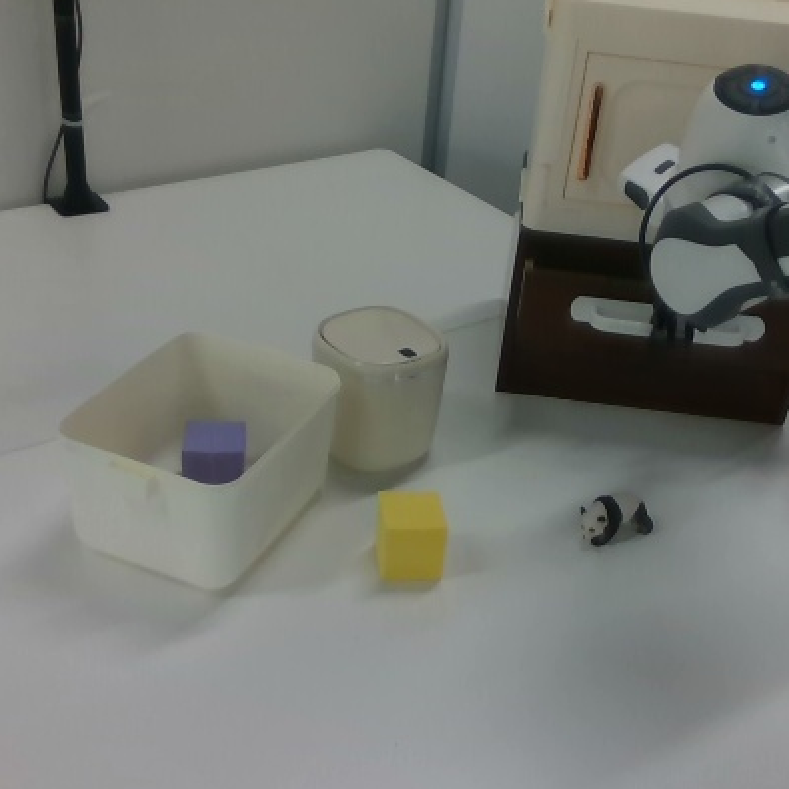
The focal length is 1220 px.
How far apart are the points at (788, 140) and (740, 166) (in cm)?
4.7
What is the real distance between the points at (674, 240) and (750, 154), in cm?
10.4
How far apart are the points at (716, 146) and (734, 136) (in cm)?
2.0
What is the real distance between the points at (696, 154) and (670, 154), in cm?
11.8
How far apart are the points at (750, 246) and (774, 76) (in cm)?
18.1
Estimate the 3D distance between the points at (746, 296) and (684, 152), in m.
0.179
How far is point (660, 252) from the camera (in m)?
0.984
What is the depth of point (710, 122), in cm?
99.5
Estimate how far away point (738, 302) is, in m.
0.951
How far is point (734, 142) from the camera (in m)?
0.990
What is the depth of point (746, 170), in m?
1.010
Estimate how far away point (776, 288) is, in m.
0.902
